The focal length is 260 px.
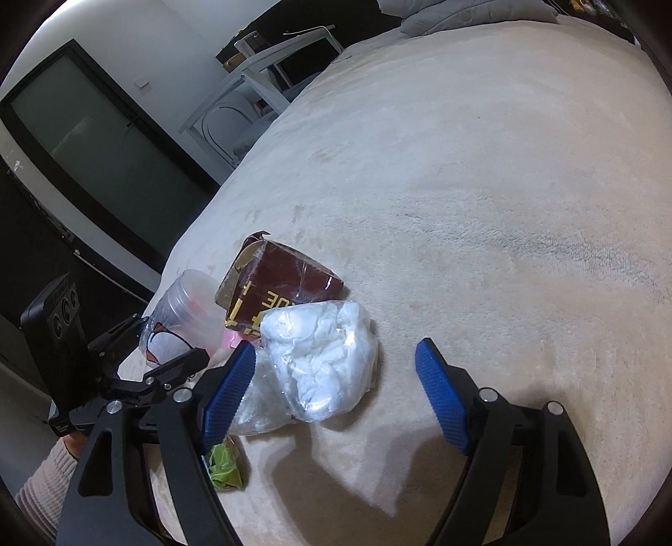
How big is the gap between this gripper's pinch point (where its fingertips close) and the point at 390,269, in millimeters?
55

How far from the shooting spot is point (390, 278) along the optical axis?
14.2cm

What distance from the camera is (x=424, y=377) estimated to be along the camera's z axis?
3.84 inches

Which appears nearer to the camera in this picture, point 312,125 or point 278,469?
point 278,469

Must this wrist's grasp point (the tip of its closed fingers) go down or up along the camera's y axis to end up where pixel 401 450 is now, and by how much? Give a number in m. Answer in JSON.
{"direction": "down", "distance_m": 0.040}

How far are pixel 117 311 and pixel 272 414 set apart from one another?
51.97 inches

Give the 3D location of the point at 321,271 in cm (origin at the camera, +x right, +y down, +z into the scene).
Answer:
(-0.7, -0.4, 14.4)

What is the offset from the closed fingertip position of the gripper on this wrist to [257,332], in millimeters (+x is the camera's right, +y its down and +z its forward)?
(-45, -5, 14)

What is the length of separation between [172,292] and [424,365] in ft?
0.57

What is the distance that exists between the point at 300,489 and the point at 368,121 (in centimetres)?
35.0

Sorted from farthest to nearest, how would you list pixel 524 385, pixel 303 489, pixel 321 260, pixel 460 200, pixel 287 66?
pixel 287 66 → pixel 321 260 → pixel 460 200 → pixel 303 489 → pixel 524 385

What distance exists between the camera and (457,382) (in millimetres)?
78

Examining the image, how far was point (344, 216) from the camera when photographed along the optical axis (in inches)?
7.38

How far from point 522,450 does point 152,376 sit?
215 mm

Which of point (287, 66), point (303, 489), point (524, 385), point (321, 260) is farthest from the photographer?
point (287, 66)

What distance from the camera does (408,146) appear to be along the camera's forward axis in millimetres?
196

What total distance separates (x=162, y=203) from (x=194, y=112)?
62.6 centimetres

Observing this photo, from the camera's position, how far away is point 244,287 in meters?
0.13

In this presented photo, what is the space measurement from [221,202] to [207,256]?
139 millimetres

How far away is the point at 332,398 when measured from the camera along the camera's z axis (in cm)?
9.7

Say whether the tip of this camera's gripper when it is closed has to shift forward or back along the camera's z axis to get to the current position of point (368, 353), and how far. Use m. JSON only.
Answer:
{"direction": "back", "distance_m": 0.023}

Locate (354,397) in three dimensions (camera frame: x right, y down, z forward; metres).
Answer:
(0.009, 0.050, 0.101)

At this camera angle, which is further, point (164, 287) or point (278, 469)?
point (164, 287)

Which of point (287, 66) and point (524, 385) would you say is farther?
point (287, 66)

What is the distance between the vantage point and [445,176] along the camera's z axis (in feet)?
0.51

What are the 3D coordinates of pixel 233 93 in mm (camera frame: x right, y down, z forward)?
(-621, -1161, 1222)

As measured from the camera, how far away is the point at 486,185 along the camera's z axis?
132mm
